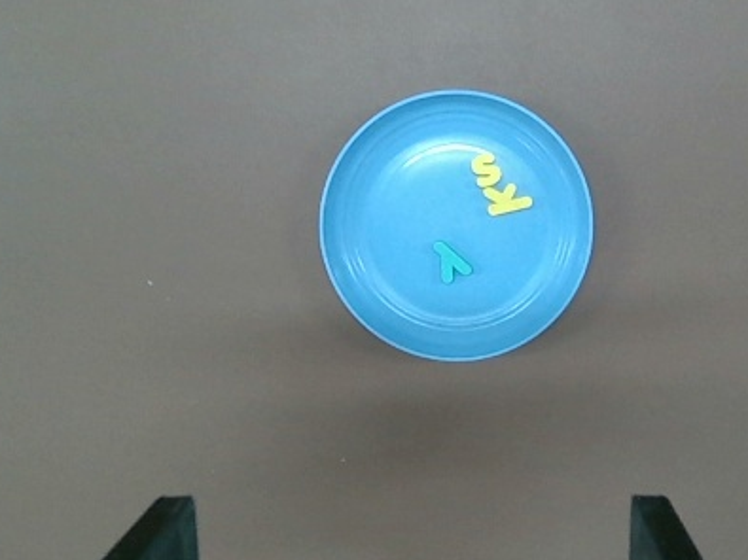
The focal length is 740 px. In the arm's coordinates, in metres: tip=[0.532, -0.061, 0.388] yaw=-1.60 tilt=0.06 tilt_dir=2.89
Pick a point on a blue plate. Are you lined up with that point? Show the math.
Blue plate: at (459, 218)
Where the gripper would land: (455, 244)
Error right in the picture ≈ 0.003 m
Error up in the picture ≈ 0.018 m
Picture right, in the arm's axes = (cos(yaw), sin(yaw)) = (cos(-1.60), sin(-1.60)) = (-0.029, -1.000)
Picture up, in the arm's axes = (-sin(yaw), cos(yaw)) = (1.000, -0.029)
Move = error right × picture right + error up × picture up = 0.003 × (-0.029, -1.000) + 0.018 × (1.000, -0.029) = (0.018, -0.004) m
Target = tip + move = (0.532, -0.061) + (0.018, -0.004) = (0.550, -0.065) m
Length of the move = √(0.018² + (-0.004)²) = 0.018 m
Lined up (within 0.02 m)? 0.018 < 0.02, so yes
